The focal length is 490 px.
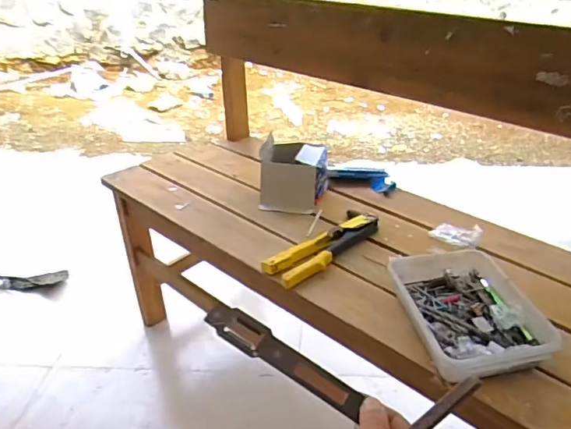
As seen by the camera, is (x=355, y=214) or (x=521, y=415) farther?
(x=355, y=214)

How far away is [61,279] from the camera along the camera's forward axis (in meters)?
1.541

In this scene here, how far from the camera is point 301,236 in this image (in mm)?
927

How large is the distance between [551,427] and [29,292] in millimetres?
1422

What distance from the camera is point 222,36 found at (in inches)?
47.36

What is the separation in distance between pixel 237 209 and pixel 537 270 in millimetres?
580

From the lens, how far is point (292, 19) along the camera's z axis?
1.034 metres

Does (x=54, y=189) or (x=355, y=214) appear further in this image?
(x=54, y=189)

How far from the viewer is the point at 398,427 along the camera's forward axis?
411 mm

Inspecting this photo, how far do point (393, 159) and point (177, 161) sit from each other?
1598mm

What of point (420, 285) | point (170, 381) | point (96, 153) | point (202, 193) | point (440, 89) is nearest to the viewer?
point (420, 285)

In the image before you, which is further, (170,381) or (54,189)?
(54,189)

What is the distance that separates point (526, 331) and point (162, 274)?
2.665 ft

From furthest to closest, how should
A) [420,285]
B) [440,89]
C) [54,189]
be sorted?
[54,189]
[440,89]
[420,285]

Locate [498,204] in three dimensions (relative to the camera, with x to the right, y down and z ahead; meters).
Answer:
(0.914, -0.042, 2.026)

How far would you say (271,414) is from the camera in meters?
1.066

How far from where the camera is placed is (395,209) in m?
1.029

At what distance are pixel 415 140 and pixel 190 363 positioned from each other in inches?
75.81

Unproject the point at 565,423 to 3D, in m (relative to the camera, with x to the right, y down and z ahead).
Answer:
(0.330, 0.247, 0.553)

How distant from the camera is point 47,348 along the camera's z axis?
50.79 inches

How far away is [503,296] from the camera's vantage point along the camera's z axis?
0.701m

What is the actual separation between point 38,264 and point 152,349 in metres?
0.580

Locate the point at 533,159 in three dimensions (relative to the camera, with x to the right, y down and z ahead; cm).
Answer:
(132.4, -29.4, 251.4)
